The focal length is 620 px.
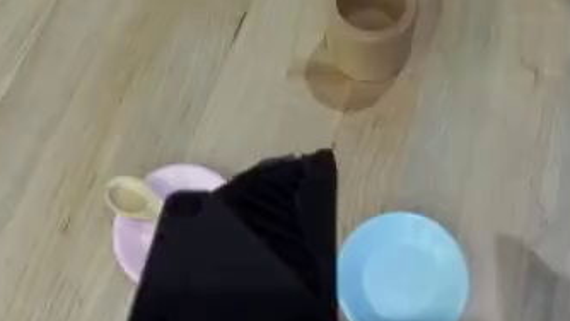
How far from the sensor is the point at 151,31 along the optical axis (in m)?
0.448

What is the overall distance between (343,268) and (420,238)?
50 millimetres

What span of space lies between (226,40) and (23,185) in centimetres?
16.3

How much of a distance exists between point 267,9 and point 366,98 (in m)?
0.100

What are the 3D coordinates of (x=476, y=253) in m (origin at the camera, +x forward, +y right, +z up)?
(0.375, 0.117, -0.057)

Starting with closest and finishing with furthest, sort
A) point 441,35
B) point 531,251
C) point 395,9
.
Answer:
point 531,251 → point 395,9 → point 441,35

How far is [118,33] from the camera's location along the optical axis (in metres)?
0.450

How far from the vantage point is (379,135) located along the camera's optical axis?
0.406m

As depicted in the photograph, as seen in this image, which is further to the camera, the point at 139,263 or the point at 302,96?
the point at 302,96

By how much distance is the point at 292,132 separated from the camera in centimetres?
41.3

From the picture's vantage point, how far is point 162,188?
15.67 inches

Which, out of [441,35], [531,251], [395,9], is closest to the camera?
[531,251]

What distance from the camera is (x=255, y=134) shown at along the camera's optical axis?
41.5cm

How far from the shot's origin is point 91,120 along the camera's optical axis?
43.0 centimetres

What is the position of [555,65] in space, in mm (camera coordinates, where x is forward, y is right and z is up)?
(409, 186, 65)

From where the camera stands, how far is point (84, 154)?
16.60 inches

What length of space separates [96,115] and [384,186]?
0.654 feet

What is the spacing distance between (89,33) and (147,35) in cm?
4.2

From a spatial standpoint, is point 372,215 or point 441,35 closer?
point 372,215

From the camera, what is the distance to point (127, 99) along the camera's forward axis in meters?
0.432

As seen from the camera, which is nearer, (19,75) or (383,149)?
(383,149)

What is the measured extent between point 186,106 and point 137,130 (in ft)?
0.118

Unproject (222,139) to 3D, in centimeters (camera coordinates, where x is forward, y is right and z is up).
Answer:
(41.6, -4.1, 1.4)
